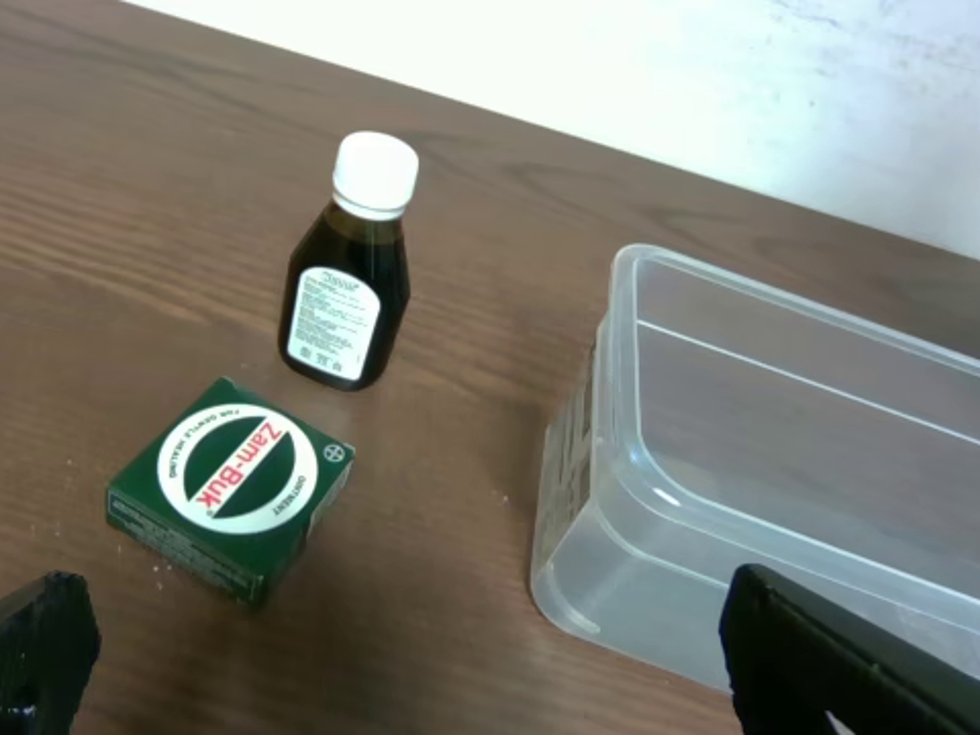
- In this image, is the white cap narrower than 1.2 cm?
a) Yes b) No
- b
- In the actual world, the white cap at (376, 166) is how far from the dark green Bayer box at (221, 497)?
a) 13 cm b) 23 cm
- a
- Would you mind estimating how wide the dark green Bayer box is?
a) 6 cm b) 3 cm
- a
